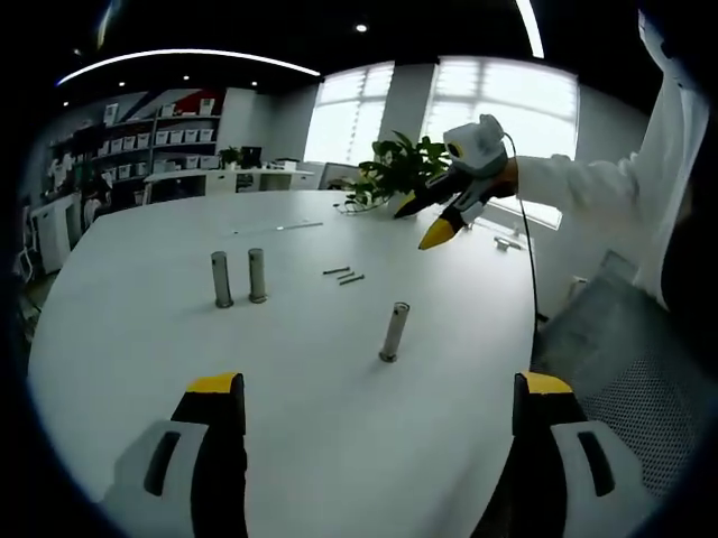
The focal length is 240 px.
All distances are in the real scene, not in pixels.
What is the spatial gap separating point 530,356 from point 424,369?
17.3cm

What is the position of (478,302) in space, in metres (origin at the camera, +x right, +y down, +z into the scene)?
(0.187, 0.052, 0.398)

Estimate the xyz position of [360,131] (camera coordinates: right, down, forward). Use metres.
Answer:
(-0.209, -2.116, 3.090)

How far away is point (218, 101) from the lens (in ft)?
10.408

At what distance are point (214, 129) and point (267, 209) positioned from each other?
15.906ft

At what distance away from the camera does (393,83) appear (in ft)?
8.157

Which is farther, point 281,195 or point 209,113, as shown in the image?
point 209,113

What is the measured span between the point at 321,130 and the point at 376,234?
391.9 centimetres

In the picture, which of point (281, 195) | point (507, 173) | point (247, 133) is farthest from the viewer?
point (247, 133)

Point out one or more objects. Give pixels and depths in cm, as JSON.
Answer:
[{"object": "lone pin", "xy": [393, 330], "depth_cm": 21.7}]

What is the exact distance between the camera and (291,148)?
414.0cm

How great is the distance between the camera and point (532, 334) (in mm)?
326

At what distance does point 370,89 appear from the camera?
2823mm

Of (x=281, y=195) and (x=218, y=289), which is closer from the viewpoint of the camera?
(x=218, y=289)

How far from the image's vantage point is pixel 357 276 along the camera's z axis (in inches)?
15.72

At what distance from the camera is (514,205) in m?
2.070

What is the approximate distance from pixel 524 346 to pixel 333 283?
12.17 inches

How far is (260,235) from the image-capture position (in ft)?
1.585
